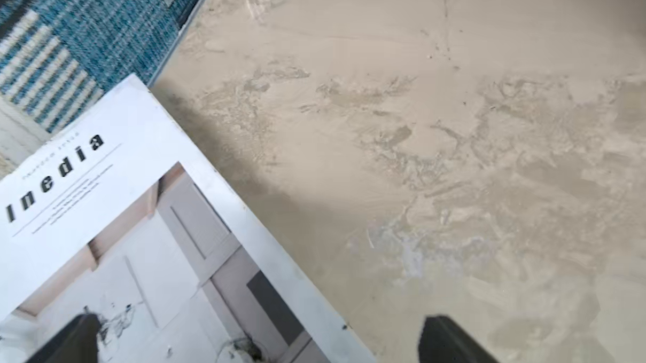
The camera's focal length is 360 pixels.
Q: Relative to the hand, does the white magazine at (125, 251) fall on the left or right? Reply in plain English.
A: With the gripper as reference, the white magazine at (125, 251) sits to the left.
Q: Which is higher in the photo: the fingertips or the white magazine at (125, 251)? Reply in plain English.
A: The white magazine at (125, 251) is higher in the photo.
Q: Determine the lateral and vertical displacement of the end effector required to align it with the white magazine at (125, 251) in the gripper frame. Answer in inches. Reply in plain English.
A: To center the white magazine at (125, 251) on the tool axis, the gripper moves 3.5 inches to the left and 2.8 inches down.
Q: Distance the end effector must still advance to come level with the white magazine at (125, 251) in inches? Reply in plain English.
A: The approach depth from the fingertips to the white magazine at (125, 251) is about 4.0 inches.
